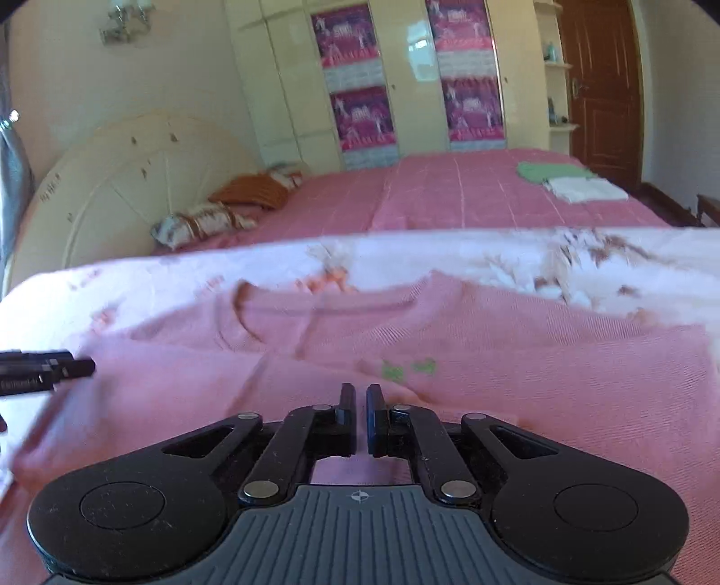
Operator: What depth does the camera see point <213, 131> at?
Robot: 158.3 cm.
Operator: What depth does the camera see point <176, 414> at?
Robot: 18.2 cm.
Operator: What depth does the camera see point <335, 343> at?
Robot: 21.2 cm.
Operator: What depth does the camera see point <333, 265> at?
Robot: 29.6 cm.
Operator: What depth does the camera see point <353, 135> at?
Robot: 204.8 cm.
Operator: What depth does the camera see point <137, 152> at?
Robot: 108.4 cm.
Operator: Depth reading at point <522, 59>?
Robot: 151.1 cm.
